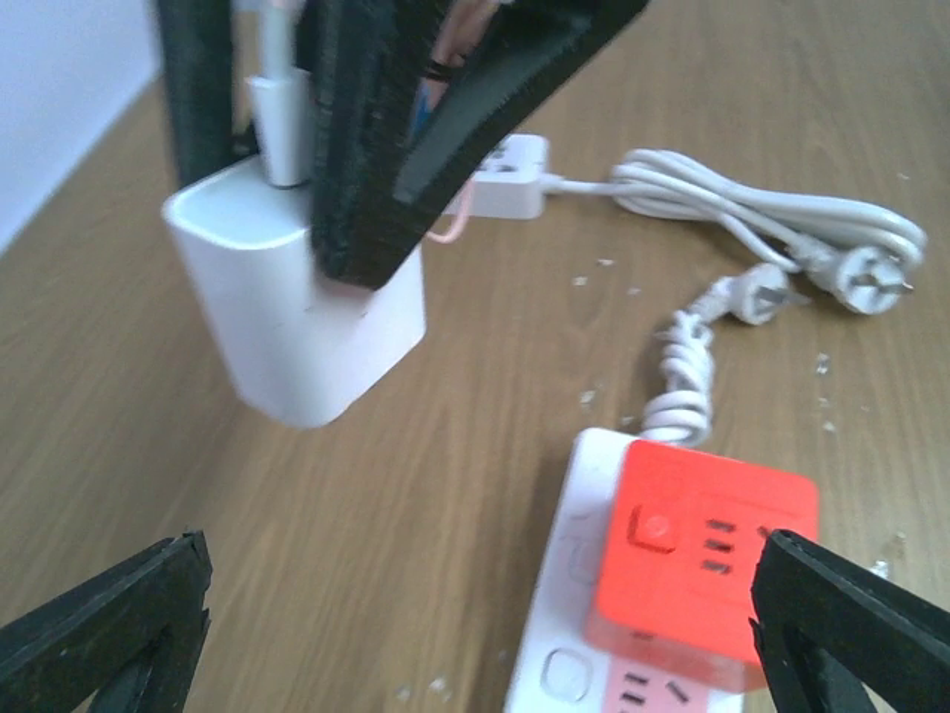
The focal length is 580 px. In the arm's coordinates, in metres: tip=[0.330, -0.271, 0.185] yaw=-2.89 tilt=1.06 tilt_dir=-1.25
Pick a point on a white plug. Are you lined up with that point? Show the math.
White plug: pixel (866, 278)
Where the gripper would land if it went straight down: (529, 680)
Gap right in the image ≈ 0.185 m
Gap up in the image ≈ 0.178 m
Image right, in the arm's axes = (cos(yaw), sin(yaw)) = (cos(-2.89), sin(-2.89)) = (-0.969, -0.249)
Image up, in the arm's axes = (-sin(yaw), cos(yaw)) = (0.249, -0.969)
Move = gap right × image right + gap up × image up = 0.185 × (-0.969, -0.249) + 0.178 × (0.249, -0.969) = (-0.135, -0.219) m
New position = tip + move = (0.330, -0.271) + (-0.135, -0.219) = (0.195, -0.490) m
Length of the move = √((-0.135)² + (-0.219)²) = 0.257 m
Lined up (within 0.02 m)? 0.257 ≥ 0.02, so no
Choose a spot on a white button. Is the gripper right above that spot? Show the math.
White button: pixel (566, 679)
Where the gripper would land if it went straight down: (529, 680)
Gap right in the image ≈ 0.013 m
Gap up in the image ≈ 0.000 m
Image right, in the arm's axes = (cos(yaw), sin(yaw)) = (cos(-2.89), sin(-2.89)) = (-0.969, -0.249)
Image up, in the arm's axes = (-sin(yaw), cos(yaw)) = (0.249, -0.969)
Move = gap right × image right + gap up × image up = 0.013 × (-0.969, -0.249) + 0.000 × (0.249, -0.969) = (-0.013, -0.003) m
New position = tip + move = (0.330, -0.271) + (-0.013, -0.003) = (0.317, -0.274) m
Length of the move = √((-0.013)² + (-0.003)²) = 0.013 m
Lined up (within 0.02 m)? 0.013 < 0.02, so yes
